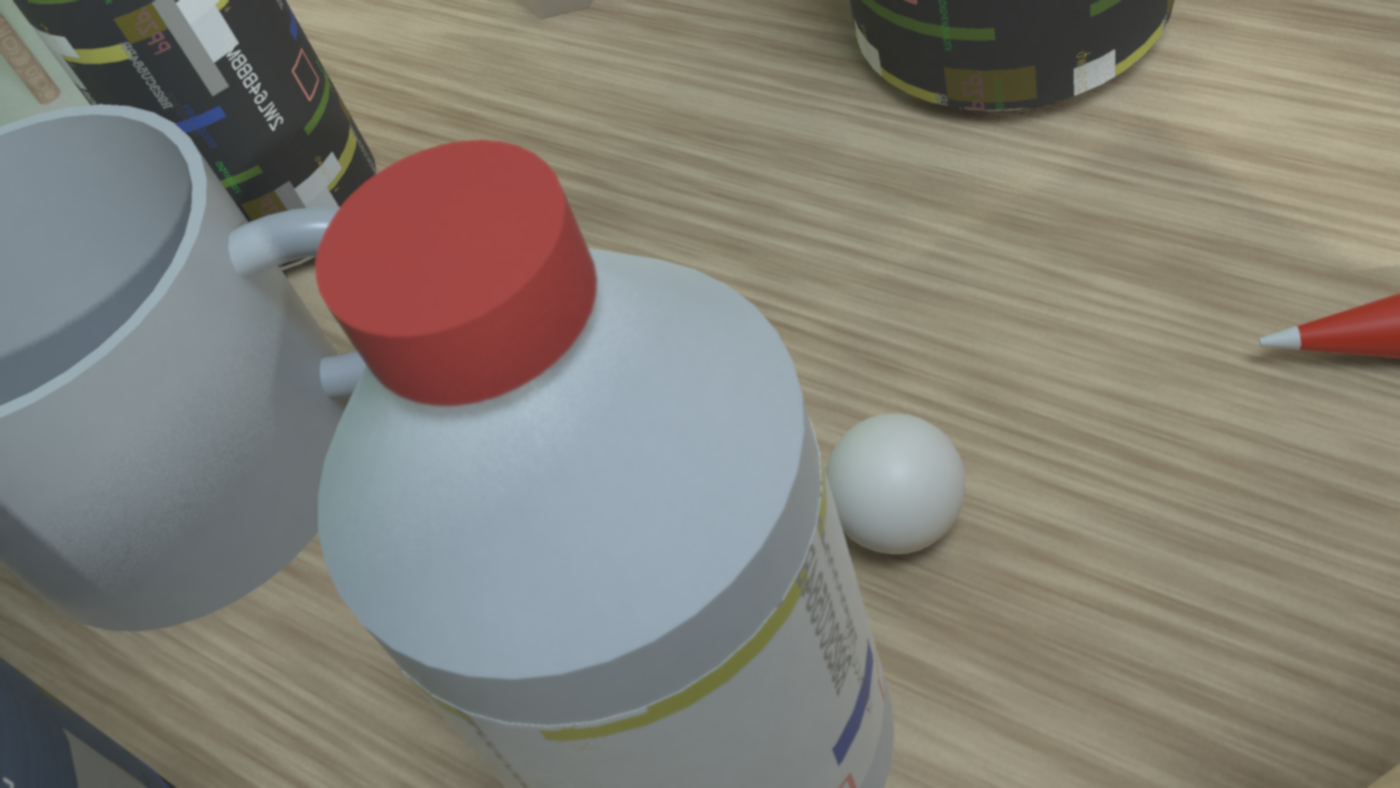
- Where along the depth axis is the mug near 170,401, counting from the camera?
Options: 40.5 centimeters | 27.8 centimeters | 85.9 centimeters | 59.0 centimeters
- 27.8 centimeters
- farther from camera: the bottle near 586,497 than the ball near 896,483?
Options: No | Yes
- No
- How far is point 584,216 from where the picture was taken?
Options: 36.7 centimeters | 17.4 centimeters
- 36.7 centimeters
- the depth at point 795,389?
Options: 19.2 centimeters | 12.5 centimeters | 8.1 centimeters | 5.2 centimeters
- 19.2 centimeters
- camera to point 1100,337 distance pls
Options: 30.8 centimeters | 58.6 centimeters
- 30.8 centimeters
